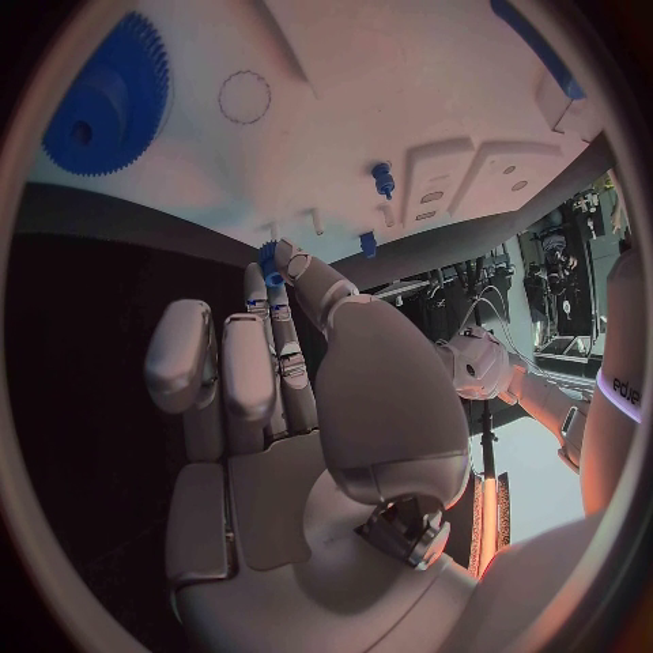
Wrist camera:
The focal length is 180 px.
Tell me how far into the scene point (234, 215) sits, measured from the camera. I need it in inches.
5.0 inches
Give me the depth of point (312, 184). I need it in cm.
12.1 centimetres
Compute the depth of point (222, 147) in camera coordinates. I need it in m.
0.070 metres
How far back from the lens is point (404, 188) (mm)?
139 millimetres
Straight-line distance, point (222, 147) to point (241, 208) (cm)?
5.3 centimetres
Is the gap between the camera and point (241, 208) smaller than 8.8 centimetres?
No
